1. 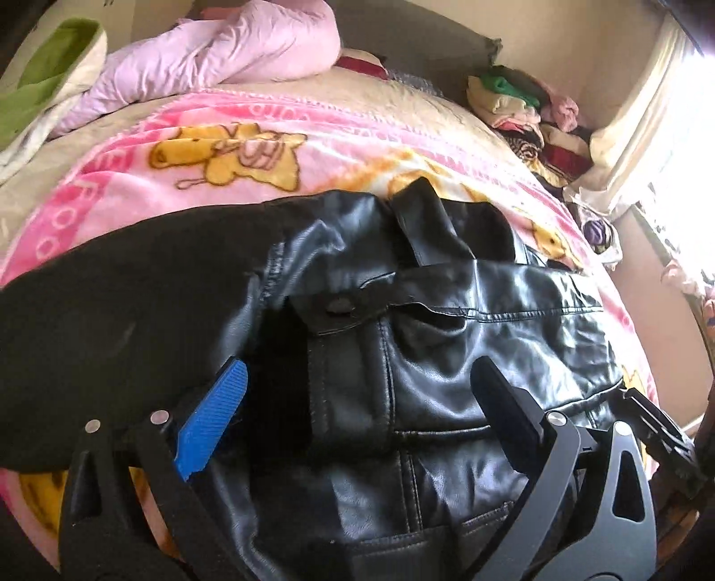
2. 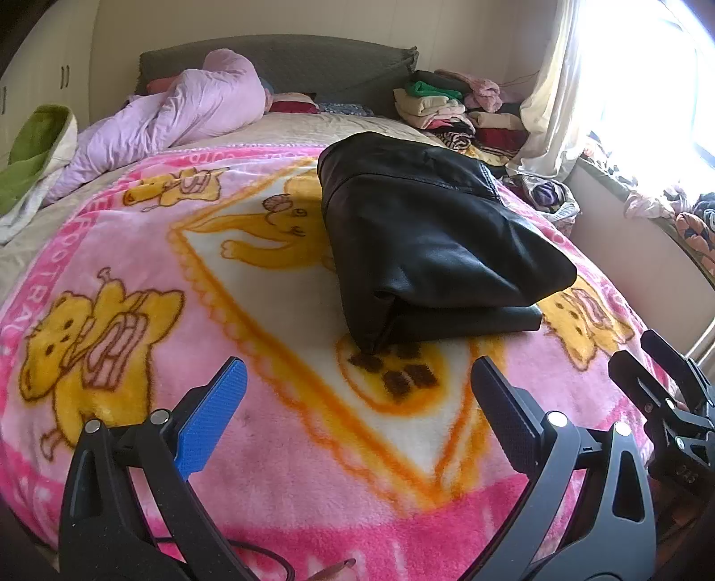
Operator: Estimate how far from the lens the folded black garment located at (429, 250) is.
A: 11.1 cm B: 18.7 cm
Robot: B
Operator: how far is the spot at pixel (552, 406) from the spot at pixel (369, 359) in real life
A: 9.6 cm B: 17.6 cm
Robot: B
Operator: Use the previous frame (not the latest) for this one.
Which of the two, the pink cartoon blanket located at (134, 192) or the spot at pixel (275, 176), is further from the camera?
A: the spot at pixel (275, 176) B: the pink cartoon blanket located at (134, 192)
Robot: A
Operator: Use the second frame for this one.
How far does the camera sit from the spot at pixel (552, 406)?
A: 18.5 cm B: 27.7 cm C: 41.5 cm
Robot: A
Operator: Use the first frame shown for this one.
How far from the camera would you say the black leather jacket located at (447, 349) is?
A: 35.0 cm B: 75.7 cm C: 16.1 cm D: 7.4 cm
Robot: C
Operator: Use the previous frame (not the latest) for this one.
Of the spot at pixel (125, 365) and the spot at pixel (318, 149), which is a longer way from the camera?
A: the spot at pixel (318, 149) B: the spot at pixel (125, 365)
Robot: A
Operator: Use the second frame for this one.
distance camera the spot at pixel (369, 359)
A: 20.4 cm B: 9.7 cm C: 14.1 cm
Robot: A
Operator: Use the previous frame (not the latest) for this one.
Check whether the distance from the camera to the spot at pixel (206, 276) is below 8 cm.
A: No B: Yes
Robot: A
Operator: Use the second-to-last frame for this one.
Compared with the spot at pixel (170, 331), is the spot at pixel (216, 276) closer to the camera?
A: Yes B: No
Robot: B
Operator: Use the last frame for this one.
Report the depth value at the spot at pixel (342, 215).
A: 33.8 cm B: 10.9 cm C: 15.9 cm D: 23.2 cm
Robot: D
